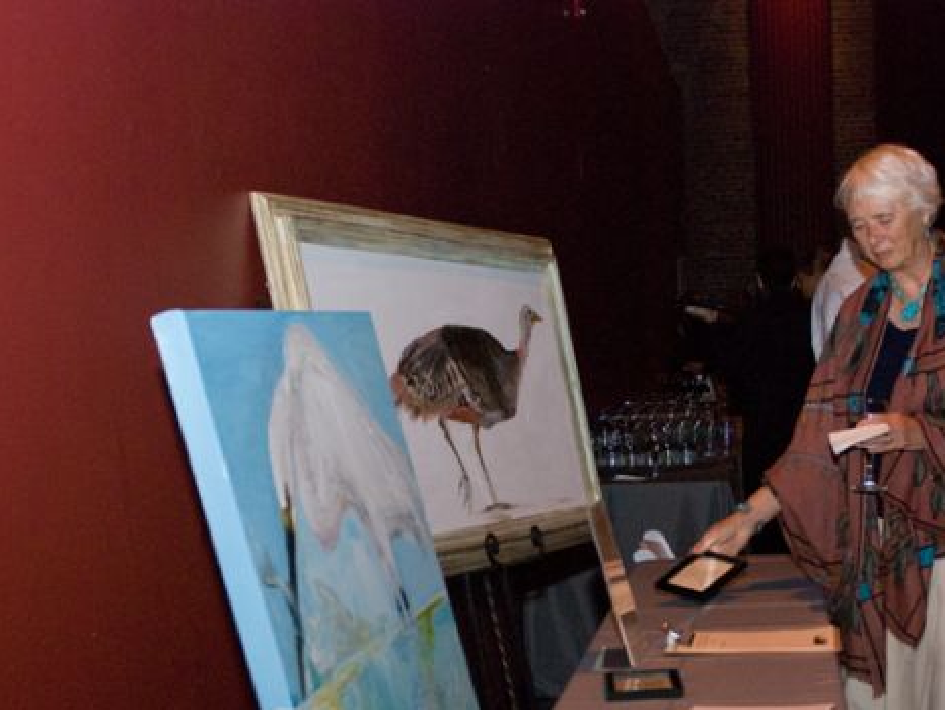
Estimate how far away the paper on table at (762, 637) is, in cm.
291.4
